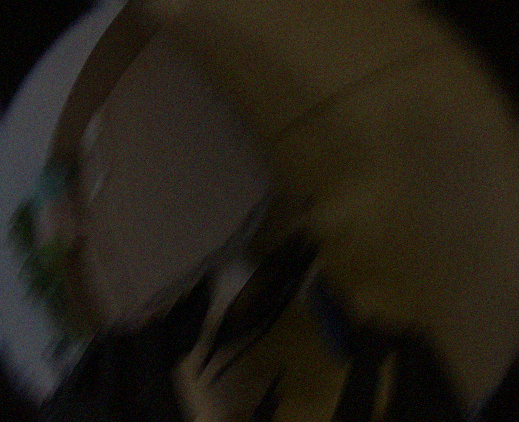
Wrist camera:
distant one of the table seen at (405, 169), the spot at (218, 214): The spot at (218, 214).
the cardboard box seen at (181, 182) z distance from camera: 5.8 in.
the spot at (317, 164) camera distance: 4.5 in.
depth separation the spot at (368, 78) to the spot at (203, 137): 1.8 in.
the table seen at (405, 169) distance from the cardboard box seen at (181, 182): 6.3 in.
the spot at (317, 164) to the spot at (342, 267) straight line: 2.5 in.
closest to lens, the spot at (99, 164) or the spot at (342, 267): The spot at (342, 267).
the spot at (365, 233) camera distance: 4.2 in.
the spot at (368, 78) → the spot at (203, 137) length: 5.0 in.
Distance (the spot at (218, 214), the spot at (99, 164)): 9.4 in.
